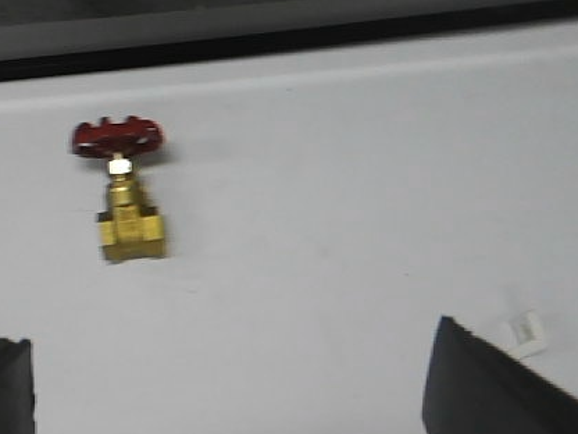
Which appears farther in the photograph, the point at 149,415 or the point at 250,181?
the point at 250,181

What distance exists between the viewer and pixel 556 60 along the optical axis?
1.502 ft

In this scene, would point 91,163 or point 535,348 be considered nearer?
point 535,348

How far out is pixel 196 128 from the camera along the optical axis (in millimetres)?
409

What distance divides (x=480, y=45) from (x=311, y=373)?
0.242 meters

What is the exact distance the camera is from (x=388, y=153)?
0.418 meters

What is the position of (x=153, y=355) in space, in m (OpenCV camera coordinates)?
(-0.071, 0.073, 0.353)

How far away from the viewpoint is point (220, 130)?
0.411 m

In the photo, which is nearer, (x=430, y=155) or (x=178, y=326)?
(x=178, y=326)

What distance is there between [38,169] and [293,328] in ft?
0.570

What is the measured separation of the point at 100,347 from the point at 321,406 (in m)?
0.119

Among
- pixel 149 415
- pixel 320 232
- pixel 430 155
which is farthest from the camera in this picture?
pixel 430 155

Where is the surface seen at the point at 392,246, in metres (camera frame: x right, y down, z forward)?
(0.058, 0.017, 0.393)

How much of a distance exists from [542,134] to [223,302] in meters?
0.223

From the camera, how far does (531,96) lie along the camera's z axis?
444 millimetres

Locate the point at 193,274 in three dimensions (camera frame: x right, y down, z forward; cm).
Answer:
(-5.3, 3.2, 37.3)

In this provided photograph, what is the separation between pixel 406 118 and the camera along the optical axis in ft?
1.406

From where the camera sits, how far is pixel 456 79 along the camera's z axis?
0.444 m

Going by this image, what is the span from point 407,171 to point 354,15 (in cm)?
10.4

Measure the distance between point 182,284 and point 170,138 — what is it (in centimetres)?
9.2

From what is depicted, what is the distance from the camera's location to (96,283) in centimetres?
36.5

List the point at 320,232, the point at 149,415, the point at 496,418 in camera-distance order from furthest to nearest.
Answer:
the point at 320,232 > the point at 149,415 > the point at 496,418

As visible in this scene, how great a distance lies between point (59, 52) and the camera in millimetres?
407
